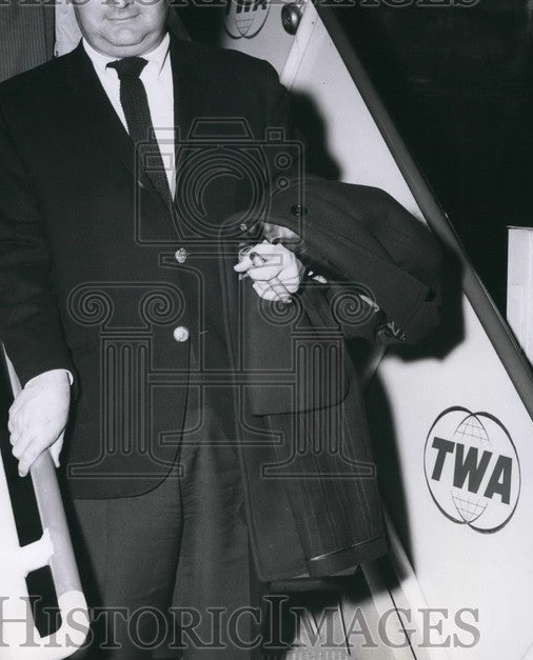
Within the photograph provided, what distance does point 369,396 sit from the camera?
2115mm

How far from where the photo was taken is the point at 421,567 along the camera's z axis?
2033 mm

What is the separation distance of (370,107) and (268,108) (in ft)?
0.84

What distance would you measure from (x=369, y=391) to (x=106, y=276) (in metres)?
0.74

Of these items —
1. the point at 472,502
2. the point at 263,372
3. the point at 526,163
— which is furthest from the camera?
the point at 526,163

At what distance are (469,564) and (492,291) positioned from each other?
0.76 metres

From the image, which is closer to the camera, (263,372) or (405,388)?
(263,372)

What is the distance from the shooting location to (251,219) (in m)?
1.58

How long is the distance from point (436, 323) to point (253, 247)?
0.34 metres

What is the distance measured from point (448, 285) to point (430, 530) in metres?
0.52

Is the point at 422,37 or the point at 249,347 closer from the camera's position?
the point at 249,347

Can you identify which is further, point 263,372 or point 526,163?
point 526,163

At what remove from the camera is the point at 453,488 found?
196 cm

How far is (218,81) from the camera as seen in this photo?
171 centimetres

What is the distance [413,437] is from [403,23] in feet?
4.02

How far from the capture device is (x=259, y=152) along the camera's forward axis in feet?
5.66

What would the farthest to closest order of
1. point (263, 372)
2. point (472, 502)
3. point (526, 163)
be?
point (526, 163), point (472, 502), point (263, 372)

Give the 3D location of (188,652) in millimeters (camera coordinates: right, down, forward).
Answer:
(-129, 530, 1597)

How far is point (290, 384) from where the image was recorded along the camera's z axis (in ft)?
5.27

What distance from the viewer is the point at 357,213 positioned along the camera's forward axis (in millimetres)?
1577

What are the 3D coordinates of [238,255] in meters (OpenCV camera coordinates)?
(-0.05, -0.12, 1.59)

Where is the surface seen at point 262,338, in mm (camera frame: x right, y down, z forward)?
(-6, 14, 1591)

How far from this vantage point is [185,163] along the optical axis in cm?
167
